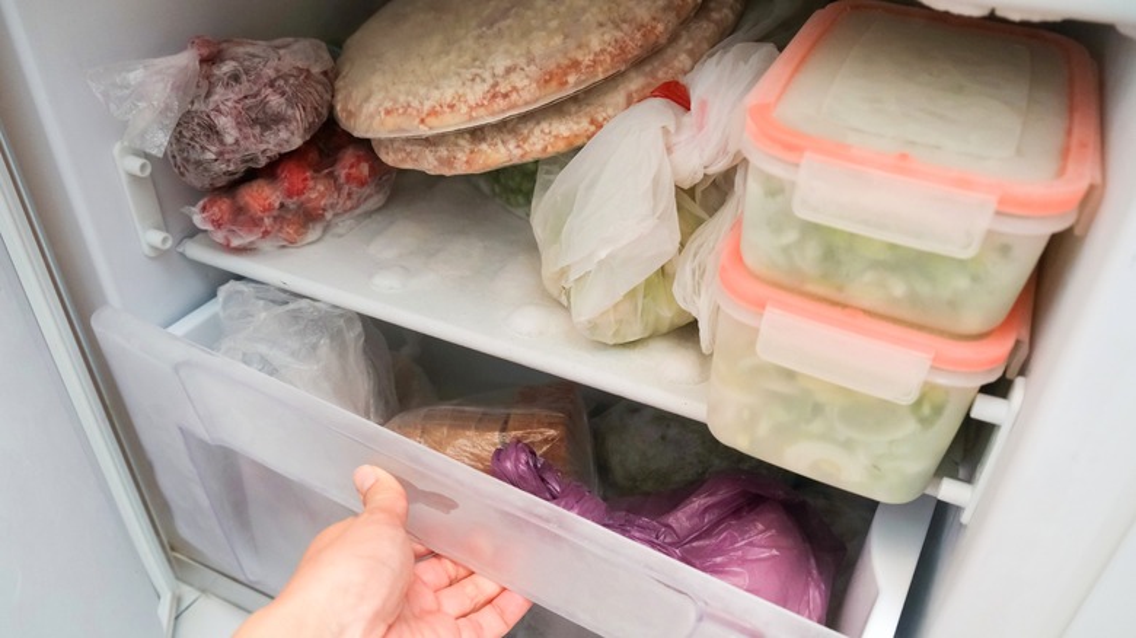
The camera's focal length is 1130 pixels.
For this image, determine the depth of the plastic wrap bundle at x=708, y=529. (Unit: cm) Roughly is fine. Write numbers in words.
Answer: Eighty-nine centimetres.
Depth of the plastic food container at x=843, y=385 from the viewer in cm? Roughly is fine. Write numbers in words.
Answer: Sixty-five centimetres.
Please compare the orange container lid at x=873, y=325 and the spot at x=91, y=246 and say which is nearer to the camera.
Answer: The orange container lid at x=873, y=325.
In this picture, how far from the camera is the white plastic bag at x=638, y=201 in cm? Roughly is fine. Write numbers in words.
Answer: Seventy-four centimetres.
What's the z-distance of the loaf of bread from the camera in cm? Roughly is fine. Write numbers in words.
Answer: Ninety-eight centimetres.
